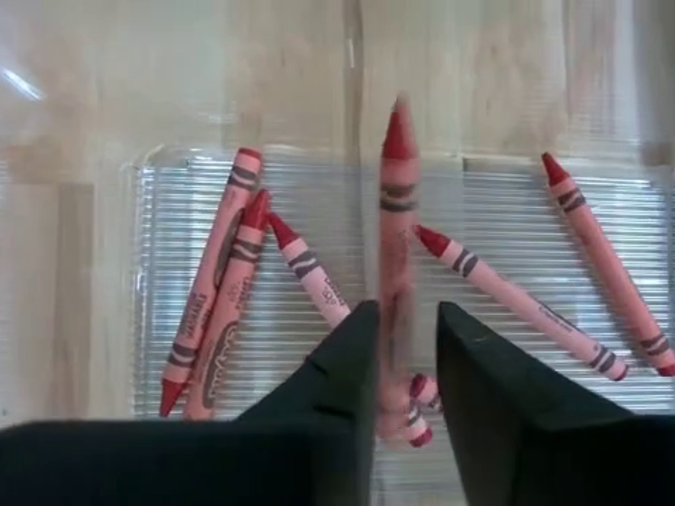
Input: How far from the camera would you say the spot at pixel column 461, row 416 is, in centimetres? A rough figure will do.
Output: 9 centimetres
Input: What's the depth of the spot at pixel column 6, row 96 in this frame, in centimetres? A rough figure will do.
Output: 16 centimetres
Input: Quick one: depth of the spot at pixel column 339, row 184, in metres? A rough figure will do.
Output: 0.16 metres
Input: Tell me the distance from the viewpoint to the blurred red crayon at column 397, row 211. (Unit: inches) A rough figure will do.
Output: 6 inches
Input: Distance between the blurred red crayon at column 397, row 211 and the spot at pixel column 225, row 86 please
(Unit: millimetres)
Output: 76 millimetres
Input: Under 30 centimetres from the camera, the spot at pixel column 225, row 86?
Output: yes
